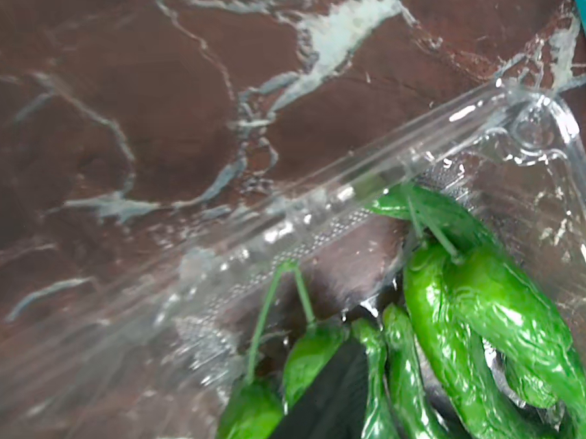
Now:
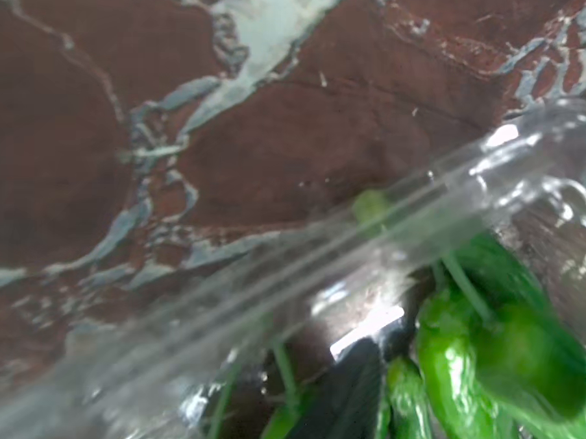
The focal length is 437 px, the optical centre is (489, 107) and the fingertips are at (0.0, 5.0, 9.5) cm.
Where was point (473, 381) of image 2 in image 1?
[448, 313]
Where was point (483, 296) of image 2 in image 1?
[453, 243]
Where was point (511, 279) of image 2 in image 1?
[475, 235]
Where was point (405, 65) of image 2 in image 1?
[425, 69]
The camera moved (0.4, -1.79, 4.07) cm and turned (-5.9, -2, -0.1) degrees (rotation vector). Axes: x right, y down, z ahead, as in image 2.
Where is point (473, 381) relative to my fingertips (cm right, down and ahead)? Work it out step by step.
In image 1: (448, 313)
Lens distortion: small
With the camera's turn undone = (448, 313) rotated by (5.9, 2, 0.1) degrees = (464, 260)
Shift in y = 260 - 381 = -121 px
Pixels from centre = 260 - 107 = 153 px
Depth = (focal length × move down - pixels from centre × move ahead) / shift = (437 × (-1.79) - 153 × 4.07) / (-121) = (-782.23 - 622.71) / (-121) = -1404.94 / (-121) = 11.6 cm
Right of the camera ≈ -0.4 cm
Down from the camera ≈ 6.8 cm
From the fingertips = (right, down, depth) - fingertips = (-0.4, 6.8, 11.6) - (0.0, 5.0, 9.5) = (-0.4, 1.8, 2.1) cm
Between the fingers? no
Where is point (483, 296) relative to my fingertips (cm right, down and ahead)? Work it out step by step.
In image 1: (453, 243)
Lens distortion: small
With the camera's turn undone = (453, 243) rotated by (5.9, 2, 0.1) degrees = (469, 195)
Shift in y = 195 - 296 = -101 px
Pixels from centre = 195 - 107 = 88 px
Depth = (focal length × move down - pixels from centre × move ahead) / shift = (437 × (-1.79) - 88 × 4.07) / (-101) = (-782.23 - 358.16) / (-101) = -1140.39 / (-101) = 11.3 cm
Right of the camera ≈ -0.1 cm
Down from the camera ≈ 4.6 cm
From the fingertips = (right, down, depth) - fingertips = (-0.1, 4.6, 11.3) - (0.0, 5.0, 9.5) = (-0.1, -0.4, 1.8) cm
Between the fingers? no
